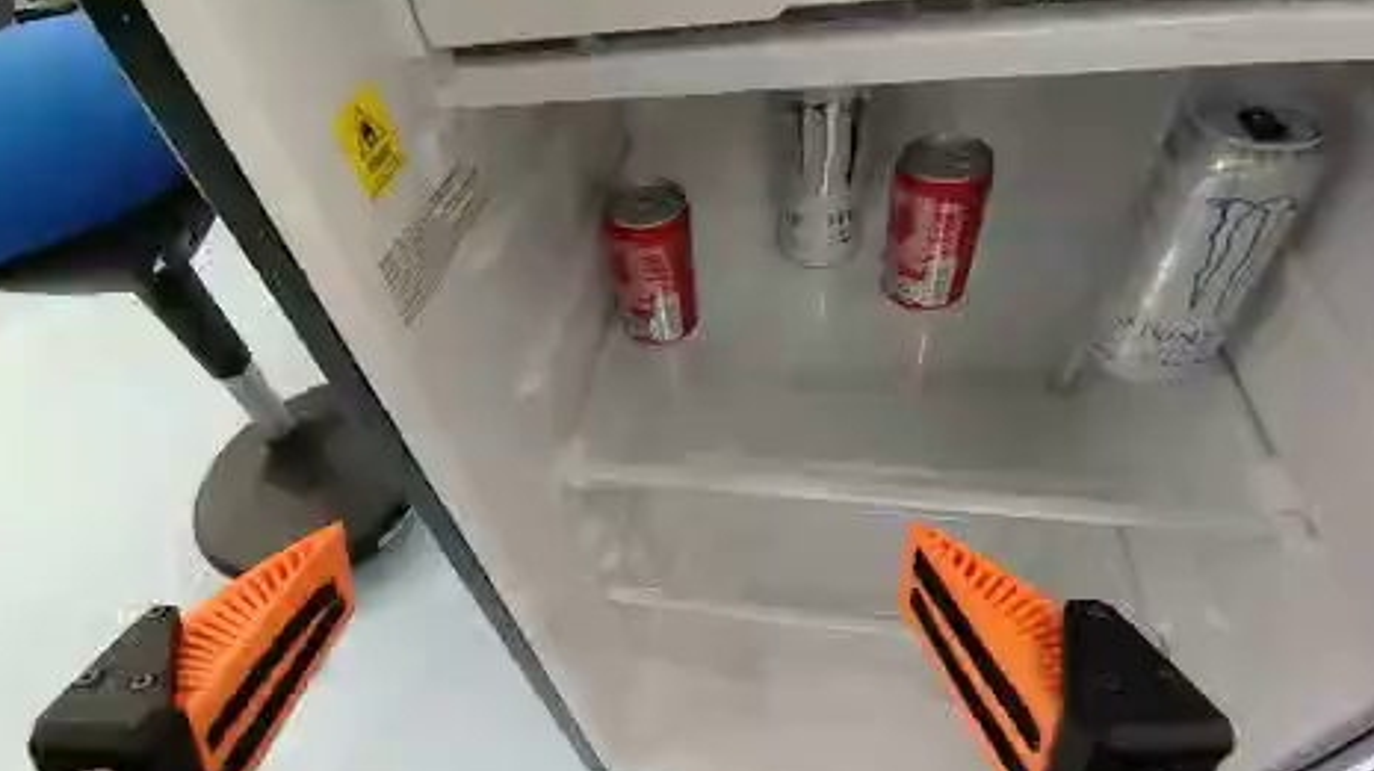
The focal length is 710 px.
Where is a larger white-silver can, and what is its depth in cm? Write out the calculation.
Pixel: (1212, 240)
Edge pixels: (1150, 379), (1267, 104)
Size in the image = sqrt((1267 - 1150)^2 + (379 - 104)^2) = 299 px
Physical size: about 14.7 cm
Distance = focal length * physical size / size in the image = 710 * 14.7 / 299 = 34.9 cm
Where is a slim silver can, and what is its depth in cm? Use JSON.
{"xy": [825, 184], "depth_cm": 47.7}
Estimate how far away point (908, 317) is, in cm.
51.8
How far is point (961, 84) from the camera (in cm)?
40.9
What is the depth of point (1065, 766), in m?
0.113
